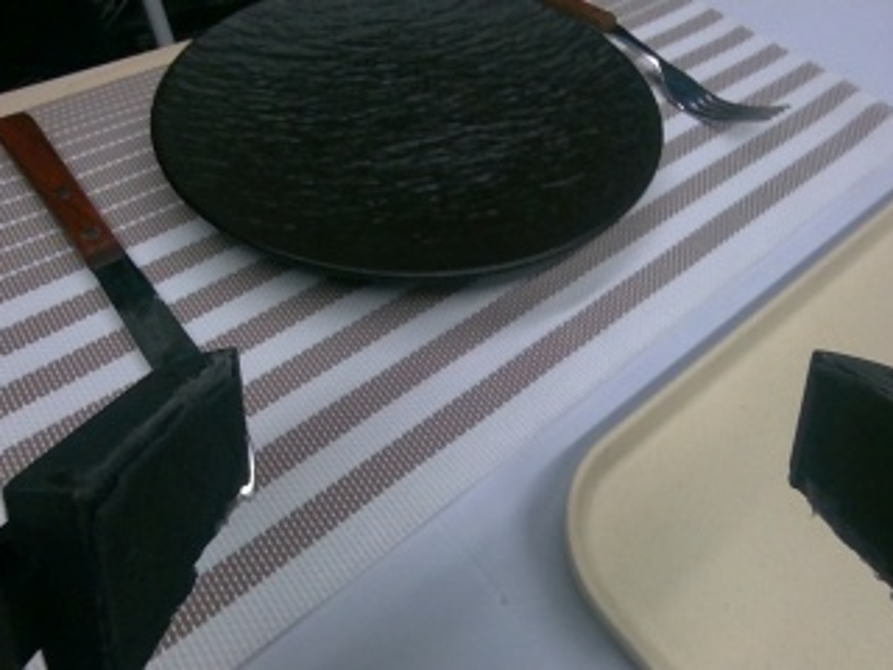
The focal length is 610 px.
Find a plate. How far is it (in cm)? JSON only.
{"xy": [408, 127], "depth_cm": 26.5}
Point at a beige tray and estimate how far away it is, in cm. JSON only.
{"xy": [855, 280], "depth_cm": 23.6}
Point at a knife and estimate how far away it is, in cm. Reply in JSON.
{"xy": [99, 252], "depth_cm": 21.5}
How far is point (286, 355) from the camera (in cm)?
20.1
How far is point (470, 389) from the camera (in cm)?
19.9
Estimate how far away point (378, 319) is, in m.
0.21
